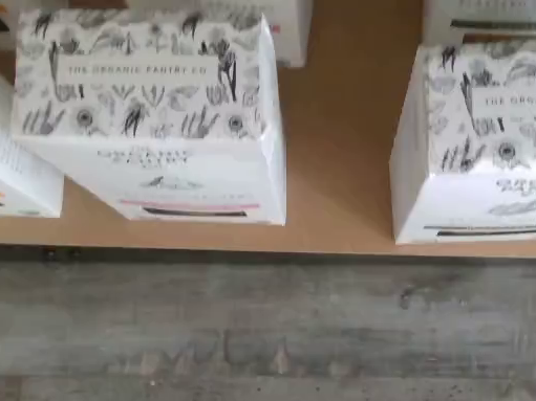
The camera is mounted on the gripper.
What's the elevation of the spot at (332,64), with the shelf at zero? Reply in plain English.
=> Its height is 0.000 metres.
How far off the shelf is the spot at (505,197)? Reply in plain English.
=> Its height is 0.138 metres.
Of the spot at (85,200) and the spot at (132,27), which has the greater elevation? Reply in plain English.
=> The spot at (132,27) is higher.
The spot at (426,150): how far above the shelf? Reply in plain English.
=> It's 0.184 metres up.
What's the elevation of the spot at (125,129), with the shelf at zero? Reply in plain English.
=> It's 0.183 metres up.
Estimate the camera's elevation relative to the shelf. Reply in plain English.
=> It's 0.466 metres up.
